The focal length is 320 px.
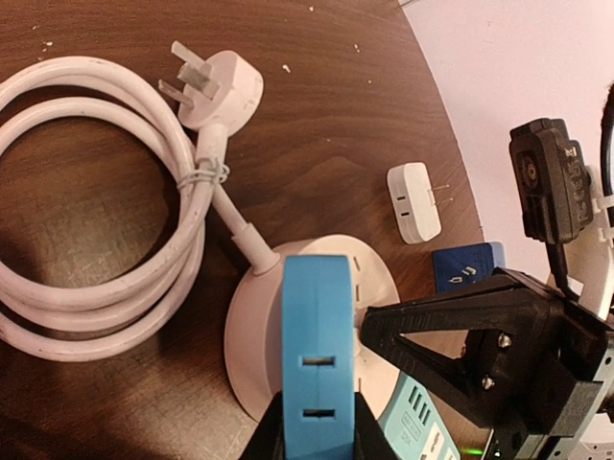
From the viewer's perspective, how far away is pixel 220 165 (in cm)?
11.3

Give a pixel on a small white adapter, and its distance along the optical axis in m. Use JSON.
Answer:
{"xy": [414, 201], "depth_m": 0.243}

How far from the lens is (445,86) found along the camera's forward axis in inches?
17.99

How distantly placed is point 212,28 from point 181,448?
0.204m

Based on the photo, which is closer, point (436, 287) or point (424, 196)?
point (424, 196)

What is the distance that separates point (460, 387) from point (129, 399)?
0.453 feet

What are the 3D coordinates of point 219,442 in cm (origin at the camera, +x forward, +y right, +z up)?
(11.6, -4.1, -8.7)

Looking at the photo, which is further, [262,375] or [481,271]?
[481,271]

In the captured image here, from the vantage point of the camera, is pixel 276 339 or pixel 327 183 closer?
pixel 276 339

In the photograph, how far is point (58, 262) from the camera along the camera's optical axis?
8.5 centimetres

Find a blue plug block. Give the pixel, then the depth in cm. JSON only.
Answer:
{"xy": [318, 355], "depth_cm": 6.8}

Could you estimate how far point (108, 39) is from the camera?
10.2 centimetres

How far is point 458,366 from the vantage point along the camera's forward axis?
5.81 inches

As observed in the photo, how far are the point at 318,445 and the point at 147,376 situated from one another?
0.074 meters

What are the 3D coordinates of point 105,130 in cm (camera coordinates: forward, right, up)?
(10.2, -8.1, 4.2)

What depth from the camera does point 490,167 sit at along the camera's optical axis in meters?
0.451

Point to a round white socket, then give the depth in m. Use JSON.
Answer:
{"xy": [254, 355], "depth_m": 0.112}

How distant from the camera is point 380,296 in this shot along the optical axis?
0.164 m

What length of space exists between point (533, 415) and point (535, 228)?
82 mm

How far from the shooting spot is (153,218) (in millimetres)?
114
